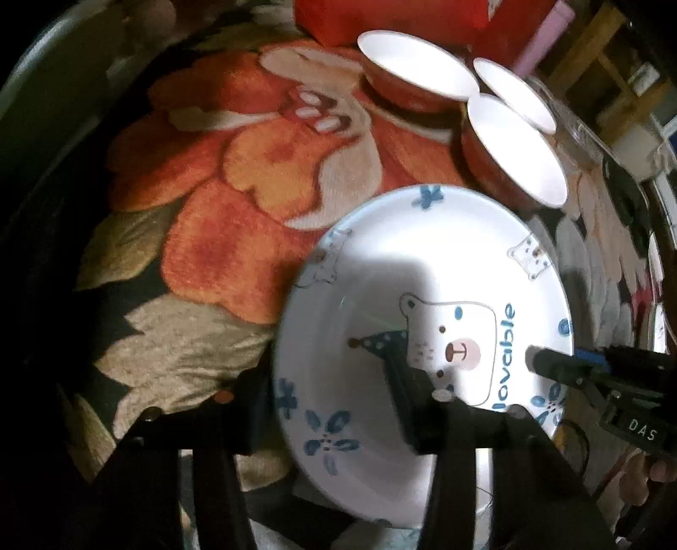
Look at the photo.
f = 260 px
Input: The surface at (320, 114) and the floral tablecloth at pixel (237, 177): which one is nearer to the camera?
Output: the floral tablecloth at pixel (237, 177)
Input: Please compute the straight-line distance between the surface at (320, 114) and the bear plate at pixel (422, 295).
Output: about 155 millimetres
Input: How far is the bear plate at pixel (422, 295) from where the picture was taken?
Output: about 139 millimetres
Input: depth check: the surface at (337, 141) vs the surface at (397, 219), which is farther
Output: the surface at (337, 141)
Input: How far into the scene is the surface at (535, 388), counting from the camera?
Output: about 128 millimetres
